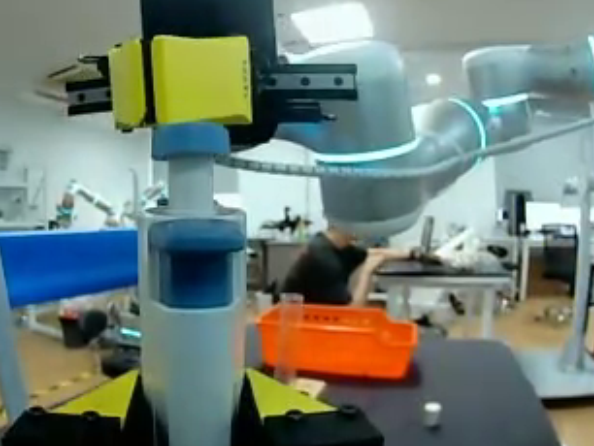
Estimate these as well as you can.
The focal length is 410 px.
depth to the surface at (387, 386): 0.64 metres
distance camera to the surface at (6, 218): 4.02 metres
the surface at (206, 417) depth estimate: 0.09 metres
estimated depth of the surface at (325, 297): 1.92 metres
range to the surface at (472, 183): 5.19 metres
